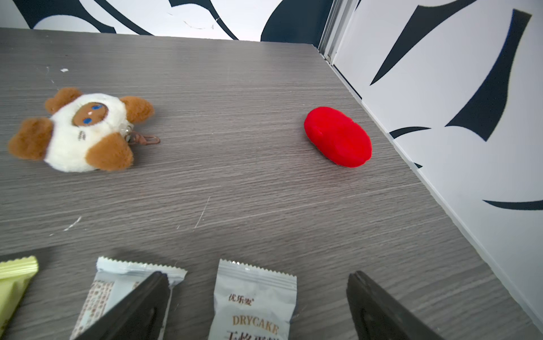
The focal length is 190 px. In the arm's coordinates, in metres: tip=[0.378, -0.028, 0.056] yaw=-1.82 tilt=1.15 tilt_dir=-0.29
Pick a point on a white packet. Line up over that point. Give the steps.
White packet: pixel (254, 306)
Going straight down, the gripper lands at: (259, 293)
Gap right in the image ≈ -0.004 m
Gap up in the image ≈ -0.006 m
Image right, in the arm's axes = (cos(yaw), sin(yaw)) = (cos(-1.82), sin(-1.82)) = (-0.247, -0.969)
Image up, in the arm's axes = (-sin(yaw), cos(yaw)) = (0.969, -0.247)
Move = gap right × image right + gap up × image up = -0.004 × (-0.247, -0.969) + (-0.006) × (0.969, -0.247) = (-0.005, 0.005) m
New position = tip + move = (0.378, -0.028) + (-0.005, 0.005) = (0.373, -0.023) m
Length of the move = √((-0.005)² + 0.005²) = 0.007 m
Lined up already (within 0.02 m)? 0.007 < 0.02, so yes
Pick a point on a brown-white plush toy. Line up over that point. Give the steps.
Brown-white plush toy: pixel (82, 132)
Going straight down, the gripper lands at: (259, 293)
Gap right in the image ≈ -0.142 m
Gap up in the image ≈ 0.091 m
Image right, in the arm's axes = (cos(yaw), sin(yaw)) = (cos(-1.82), sin(-1.82)) = (-0.247, -0.969)
Image up, in the arm's axes = (-sin(yaw), cos(yaw)) = (0.969, -0.247)
Move = gap right × image right + gap up × image up = -0.142 × (-0.247, -0.969) + 0.091 × (0.969, -0.247) = (0.123, 0.115) m
New position = tip + move = (0.378, -0.028) + (0.123, 0.115) = (0.501, 0.087) m
Length of the move = √(0.123² + 0.115²) = 0.168 m
Lined up already (within 0.02 m)? 0.168 ≥ 0.02, so no
